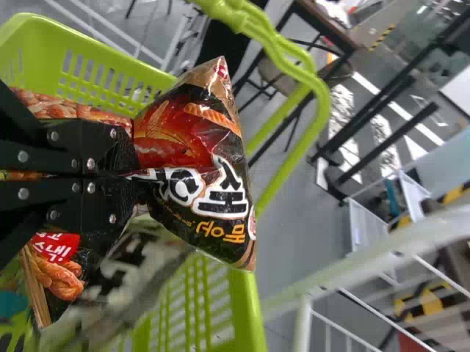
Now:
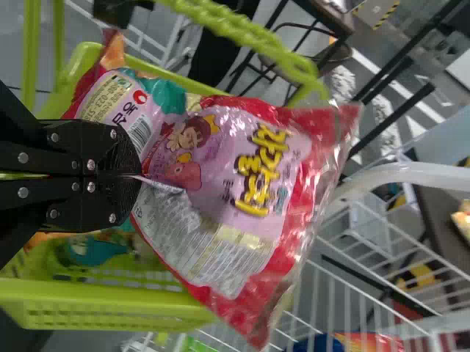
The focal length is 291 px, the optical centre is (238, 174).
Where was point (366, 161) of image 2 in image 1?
[366, 181]
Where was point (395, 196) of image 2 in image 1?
[397, 218]
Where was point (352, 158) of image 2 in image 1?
[353, 177]
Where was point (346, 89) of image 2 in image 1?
[344, 107]
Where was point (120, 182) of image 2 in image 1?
on the gripper
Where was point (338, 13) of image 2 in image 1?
[343, 28]
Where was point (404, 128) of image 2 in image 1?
[403, 150]
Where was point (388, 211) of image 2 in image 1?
[390, 233]
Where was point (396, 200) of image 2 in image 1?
[399, 221]
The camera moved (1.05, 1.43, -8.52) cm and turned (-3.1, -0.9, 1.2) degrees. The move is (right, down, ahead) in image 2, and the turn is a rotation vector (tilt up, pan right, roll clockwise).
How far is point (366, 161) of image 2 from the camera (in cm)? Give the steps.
Match in image 1: (366, 181)
Lens distortion: small
Without the rotation = (366, 181) rotated by (3.1, 0.9, -1.2) degrees = (372, 162)
Parallax in x = 372 - 366 = 6 px, too small to triangulate
Depth by eye ≈ 280.8 cm
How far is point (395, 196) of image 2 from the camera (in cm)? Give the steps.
Match in image 1: (397, 218)
Lens distortion: small
Without the rotation = (397, 218) rotated by (3.1, 0.9, -1.2) degrees = (403, 199)
Parallax in x = 403 - 395 = 8 px, too small to triangulate
Depth by eye ≈ 221.7 cm
